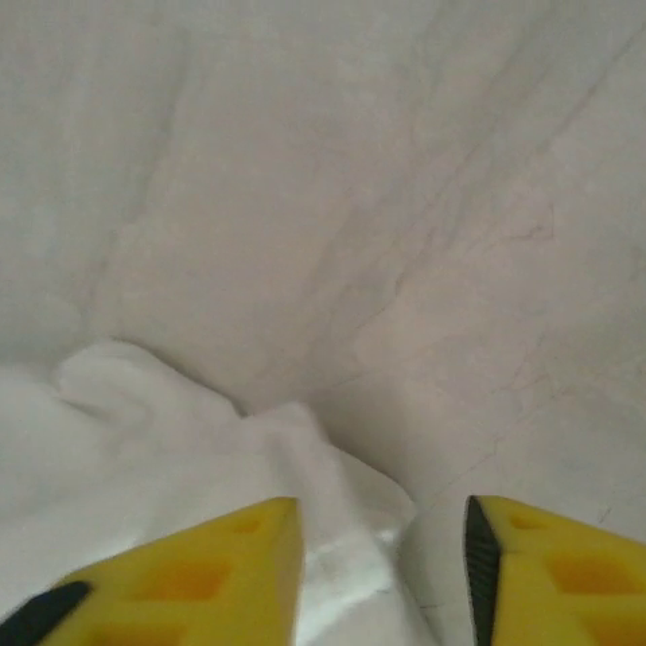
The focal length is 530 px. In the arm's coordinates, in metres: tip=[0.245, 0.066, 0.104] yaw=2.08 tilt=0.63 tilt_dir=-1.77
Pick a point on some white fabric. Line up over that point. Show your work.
White fabric: pixel (90, 458)
Where the gripper would land: (518, 415)
Gap right in the picture ≈ -0.211 m
Gap up in the picture ≈ -0.041 m
Picture right, in the arm's axes = (cos(yaw), sin(yaw)) = (cos(2.08), sin(2.08)) = (-0.487, 0.873)
Picture up, in the arm's axes = (-sin(yaw), cos(yaw)) = (-0.873, -0.487)
Move = gap right · picture right + gap up · picture up = -0.211 · (-0.487, 0.873) + (-0.041) · (-0.873, -0.487) = (0.139, -0.164) m
Goal = tip + move = (0.245, 0.066) + (0.139, -0.164) = (0.384, -0.098) m
Length of the move = √(0.139² + (-0.164)²) = 0.215 m
Lined up before the move (within 0.02 m)? 0.215 ≥ 0.02, so no
